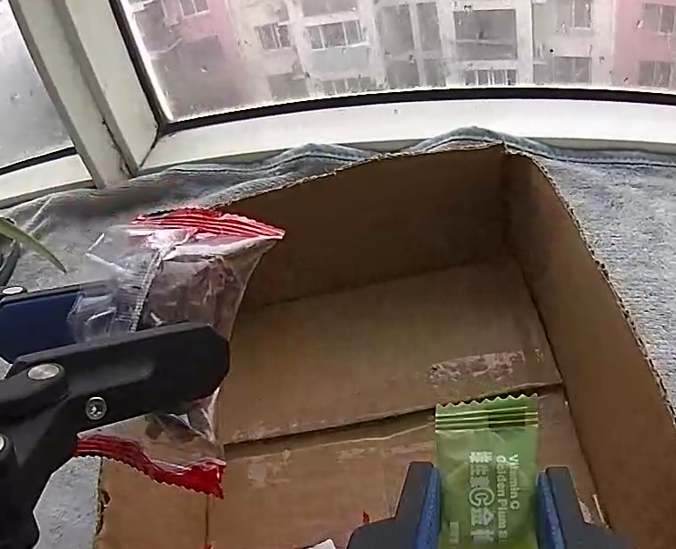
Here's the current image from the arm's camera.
Say the depth of the green sachet at pixel (x=485, y=494). (in centimeters) Roughly is fine. Digits only.
11
What's the 3D distance point (x=415, y=400) to the cardboard box at pixel (x=622, y=333), in centimeters? Roughly is fine. Digits only.
9
Is the snack bag at pixel (x=184, y=279) at less than 30 centimetres from the camera? Answer yes or no.
Yes.
please estimate depth for the cardboard box at pixel (x=622, y=333)
(in centimeters) Roughly is fine. Digits only.
15
From the camera's point of view, is point (x=401, y=79) or point (x=126, y=340) farther away?
point (x=401, y=79)
Camera-to-point (x=646, y=88) range, in centimeters? Roughly is fine. Digits only.
30
Can you estimate how far the snack bag at pixel (x=184, y=279) is from the green sachet at pixel (x=485, y=494), in centimeters? Roughly is fine. Digits only.
9
